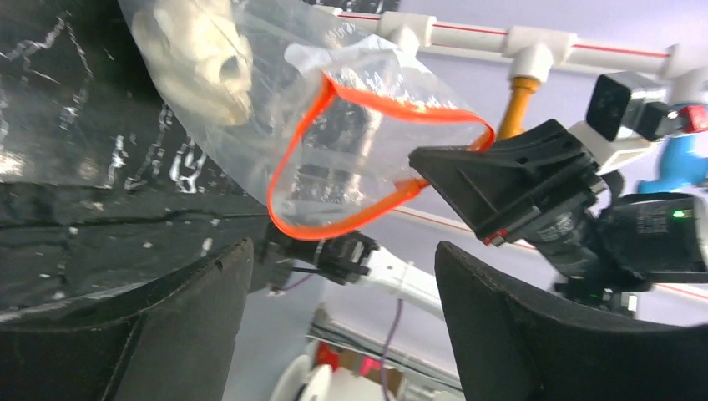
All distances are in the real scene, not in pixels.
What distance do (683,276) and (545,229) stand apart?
0.342 feet

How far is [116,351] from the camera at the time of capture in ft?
0.206

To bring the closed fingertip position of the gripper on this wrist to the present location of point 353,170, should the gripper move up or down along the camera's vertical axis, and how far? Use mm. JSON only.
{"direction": "up", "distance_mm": 42}

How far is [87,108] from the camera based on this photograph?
0.264 meters

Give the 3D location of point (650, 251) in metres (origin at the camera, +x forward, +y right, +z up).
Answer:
(0.272, 0.232, -0.037)

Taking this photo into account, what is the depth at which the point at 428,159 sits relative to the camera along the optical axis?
0.273 metres

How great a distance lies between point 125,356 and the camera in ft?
0.214

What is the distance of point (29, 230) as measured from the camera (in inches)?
10.09

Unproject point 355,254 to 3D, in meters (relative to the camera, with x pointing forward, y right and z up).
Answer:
(0.584, 0.012, -0.081)

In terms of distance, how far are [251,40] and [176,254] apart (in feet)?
0.884

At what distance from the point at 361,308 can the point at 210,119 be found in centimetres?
75.6

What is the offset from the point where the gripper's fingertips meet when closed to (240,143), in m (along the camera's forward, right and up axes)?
(0.091, -0.069, 0.058)

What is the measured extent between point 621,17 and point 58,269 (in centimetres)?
101.6

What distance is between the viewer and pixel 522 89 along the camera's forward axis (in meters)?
0.389

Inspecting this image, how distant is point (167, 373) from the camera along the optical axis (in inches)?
3.18

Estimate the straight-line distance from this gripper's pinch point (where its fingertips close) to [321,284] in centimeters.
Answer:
77.0

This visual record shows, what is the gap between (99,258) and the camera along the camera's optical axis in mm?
313

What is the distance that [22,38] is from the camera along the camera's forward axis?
0.219m

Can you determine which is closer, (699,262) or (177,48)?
(177,48)

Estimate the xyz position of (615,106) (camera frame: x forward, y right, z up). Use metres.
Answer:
(0.257, 0.193, 0.070)

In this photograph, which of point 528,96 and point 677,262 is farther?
point 528,96

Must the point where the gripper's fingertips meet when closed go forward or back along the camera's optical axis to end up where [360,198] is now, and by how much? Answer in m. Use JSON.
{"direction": "forward", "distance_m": 0.111}

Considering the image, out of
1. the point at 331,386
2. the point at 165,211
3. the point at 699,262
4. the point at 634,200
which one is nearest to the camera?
the point at 699,262

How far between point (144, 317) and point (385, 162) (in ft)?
0.691

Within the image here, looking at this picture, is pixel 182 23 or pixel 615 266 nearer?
pixel 182 23

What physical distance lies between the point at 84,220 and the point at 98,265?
46mm

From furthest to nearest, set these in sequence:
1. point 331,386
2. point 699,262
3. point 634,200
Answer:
point 331,386
point 634,200
point 699,262
